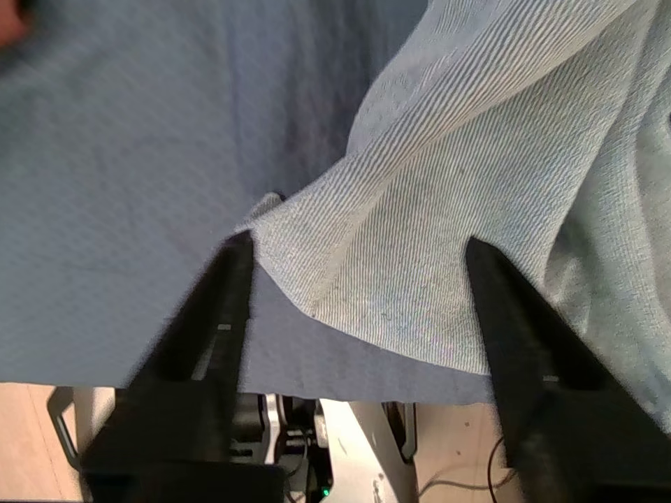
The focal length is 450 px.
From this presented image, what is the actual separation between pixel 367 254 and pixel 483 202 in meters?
0.05

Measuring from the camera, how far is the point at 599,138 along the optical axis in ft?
0.47

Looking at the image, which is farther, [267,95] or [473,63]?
[267,95]

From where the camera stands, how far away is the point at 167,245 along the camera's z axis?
232mm

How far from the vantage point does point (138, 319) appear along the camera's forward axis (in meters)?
0.25

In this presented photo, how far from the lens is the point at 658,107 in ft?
0.52

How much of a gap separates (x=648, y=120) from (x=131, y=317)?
0.26 meters

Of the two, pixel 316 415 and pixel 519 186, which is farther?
pixel 316 415

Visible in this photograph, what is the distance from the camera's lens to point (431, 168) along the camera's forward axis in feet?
0.56

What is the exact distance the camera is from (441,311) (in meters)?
0.19

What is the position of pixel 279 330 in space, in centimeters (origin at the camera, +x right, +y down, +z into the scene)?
(-3.2, 4.5, 25.2)

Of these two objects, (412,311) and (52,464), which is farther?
(52,464)

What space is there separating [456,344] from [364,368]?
7.6 centimetres

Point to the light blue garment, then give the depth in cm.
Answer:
(430,209), 17.6 cm

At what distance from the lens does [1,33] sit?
0.595 ft

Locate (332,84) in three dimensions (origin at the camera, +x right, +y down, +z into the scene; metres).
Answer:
(-0.001, -0.077, 0.206)

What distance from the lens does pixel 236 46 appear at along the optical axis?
0.649ft
